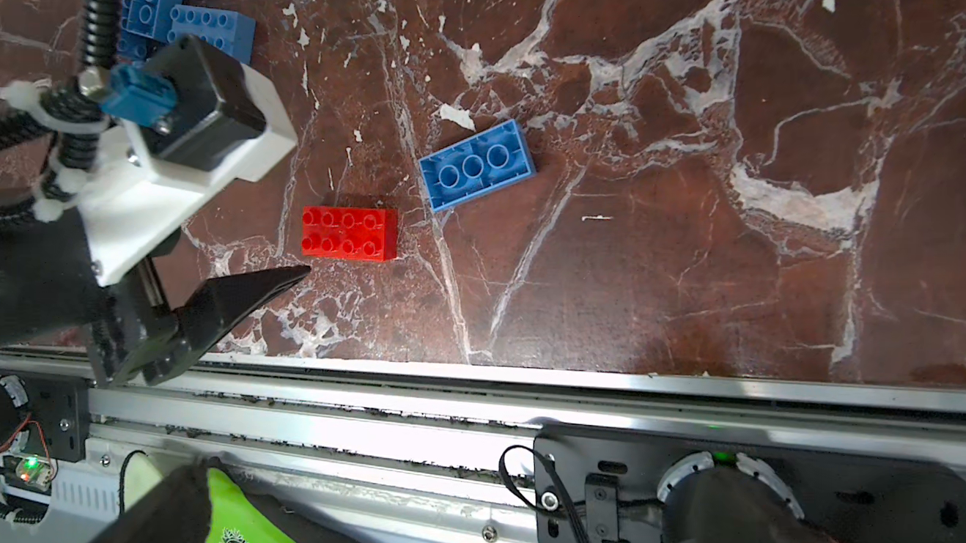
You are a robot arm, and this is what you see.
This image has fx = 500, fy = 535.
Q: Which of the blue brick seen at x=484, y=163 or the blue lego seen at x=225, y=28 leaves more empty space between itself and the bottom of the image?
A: the blue lego
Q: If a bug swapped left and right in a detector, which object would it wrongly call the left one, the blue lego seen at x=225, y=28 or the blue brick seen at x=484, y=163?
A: the blue brick
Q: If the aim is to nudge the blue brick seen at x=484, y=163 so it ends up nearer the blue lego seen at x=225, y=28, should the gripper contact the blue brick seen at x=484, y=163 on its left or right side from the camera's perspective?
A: right
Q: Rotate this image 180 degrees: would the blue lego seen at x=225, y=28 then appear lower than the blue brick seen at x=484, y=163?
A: yes
